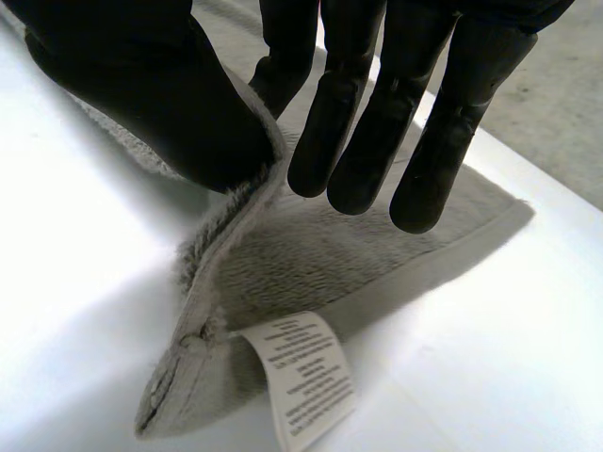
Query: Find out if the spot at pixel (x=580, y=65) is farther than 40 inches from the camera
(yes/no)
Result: no
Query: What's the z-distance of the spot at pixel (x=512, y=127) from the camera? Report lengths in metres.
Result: 0.576 metres
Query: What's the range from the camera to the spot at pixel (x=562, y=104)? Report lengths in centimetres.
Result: 52.9 centimetres
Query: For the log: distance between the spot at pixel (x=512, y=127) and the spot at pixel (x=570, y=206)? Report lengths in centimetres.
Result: 15.8 centimetres
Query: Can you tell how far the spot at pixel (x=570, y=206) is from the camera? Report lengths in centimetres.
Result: 48.8 centimetres
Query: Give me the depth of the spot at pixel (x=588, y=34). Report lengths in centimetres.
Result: 49.3 centimetres
